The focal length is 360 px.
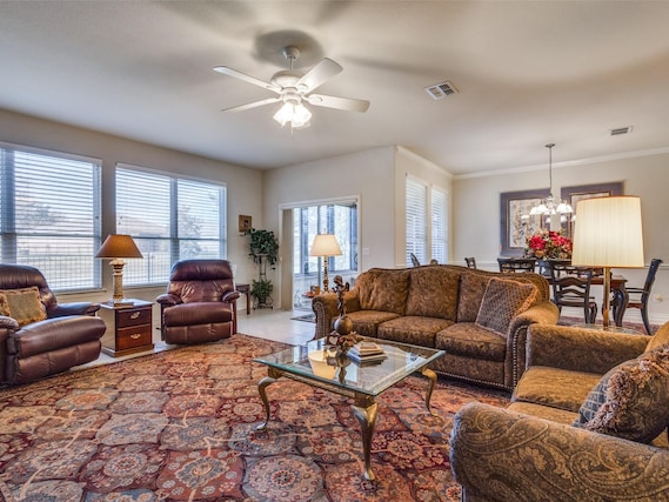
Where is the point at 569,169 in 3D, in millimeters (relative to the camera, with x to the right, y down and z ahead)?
(3994, -1378, 5917)

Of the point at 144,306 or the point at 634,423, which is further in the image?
the point at 144,306

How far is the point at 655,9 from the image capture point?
2.19m

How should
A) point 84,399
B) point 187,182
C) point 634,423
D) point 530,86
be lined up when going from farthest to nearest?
point 187,182 > point 530,86 > point 84,399 > point 634,423

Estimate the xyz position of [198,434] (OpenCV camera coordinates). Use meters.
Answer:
(-0.82, 1.11, 2.20)

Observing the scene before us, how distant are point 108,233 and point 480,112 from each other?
16.0 feet

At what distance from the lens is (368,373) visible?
207 cm

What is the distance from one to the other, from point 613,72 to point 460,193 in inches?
165

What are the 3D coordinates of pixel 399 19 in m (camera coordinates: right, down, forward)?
(0.43, -1.54, 2.37)

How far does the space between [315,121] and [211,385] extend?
120 inches

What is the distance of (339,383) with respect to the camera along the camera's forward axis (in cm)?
191

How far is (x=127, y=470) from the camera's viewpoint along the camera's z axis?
1858 millimetres

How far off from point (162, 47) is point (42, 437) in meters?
2.74

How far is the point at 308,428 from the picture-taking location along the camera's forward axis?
2232 mm

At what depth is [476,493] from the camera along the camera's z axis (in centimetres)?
106

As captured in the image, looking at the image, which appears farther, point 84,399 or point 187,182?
point 187,182

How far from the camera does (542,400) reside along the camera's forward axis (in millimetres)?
1566

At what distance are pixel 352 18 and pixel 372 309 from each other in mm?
2637

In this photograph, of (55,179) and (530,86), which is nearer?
(530,86)

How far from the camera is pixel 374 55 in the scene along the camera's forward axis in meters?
2.81

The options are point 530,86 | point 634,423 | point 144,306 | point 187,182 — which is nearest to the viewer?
point 634,423

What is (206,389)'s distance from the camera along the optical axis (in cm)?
290

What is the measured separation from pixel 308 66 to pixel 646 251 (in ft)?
18.8
